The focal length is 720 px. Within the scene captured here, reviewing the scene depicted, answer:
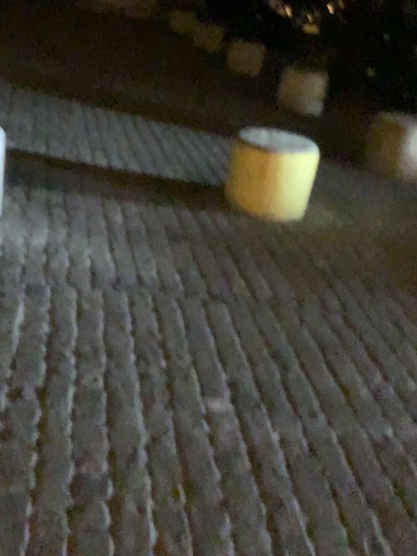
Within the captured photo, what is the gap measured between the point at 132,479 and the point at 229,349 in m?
0.88

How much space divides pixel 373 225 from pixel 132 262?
5.96 feet

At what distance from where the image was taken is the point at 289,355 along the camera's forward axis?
2798mm

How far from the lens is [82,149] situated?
479cm

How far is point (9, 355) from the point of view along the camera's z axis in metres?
2.43

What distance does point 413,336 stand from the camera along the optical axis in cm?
318

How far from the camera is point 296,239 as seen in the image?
4051 mm

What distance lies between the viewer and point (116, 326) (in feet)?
9.11

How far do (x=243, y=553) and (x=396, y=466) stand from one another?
2.20ft

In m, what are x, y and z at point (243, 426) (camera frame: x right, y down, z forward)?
(0.11, 0.47, 2.31)

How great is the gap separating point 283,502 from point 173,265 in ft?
5.31

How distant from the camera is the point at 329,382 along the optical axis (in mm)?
2659

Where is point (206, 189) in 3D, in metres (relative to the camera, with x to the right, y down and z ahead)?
(-0.01, -0.57, 4.56)

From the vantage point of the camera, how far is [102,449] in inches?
81.6

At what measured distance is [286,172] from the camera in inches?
161

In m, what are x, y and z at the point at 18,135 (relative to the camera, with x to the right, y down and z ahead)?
(-1.29, -0.97, 4.79)
